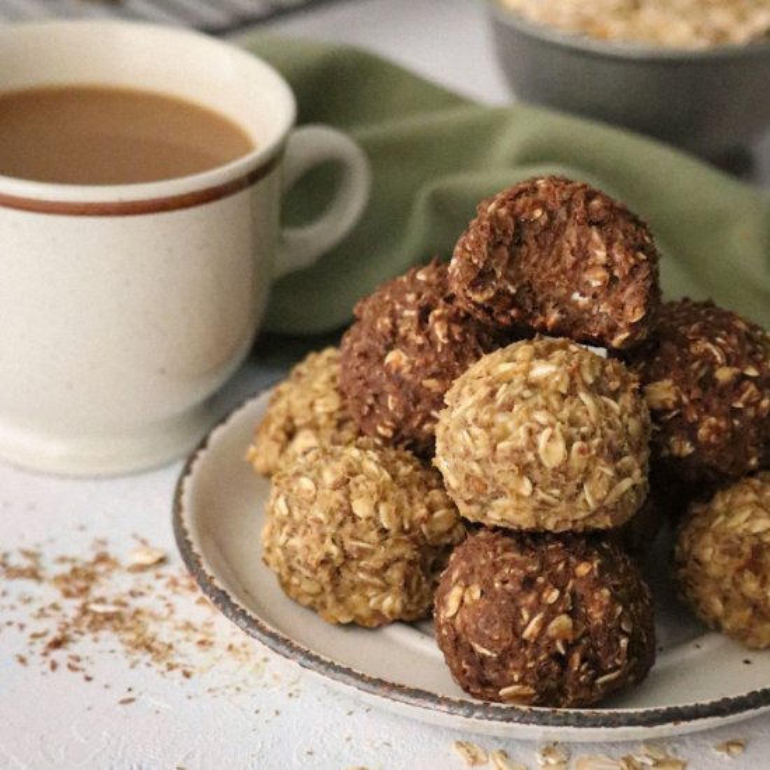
How do the oatmeal protein ball @ (543, 618) and the mug handle compare, which is closer to the camera?
oatmeal protein ball
Distance of the point at (392, 367) relative to the oatmeal protein ball @ (543, 618), in centimetres? No need to be exact.
7
Depth to the point at (392, 367), please. Report lengths in centimetres. No need to be exact.
46
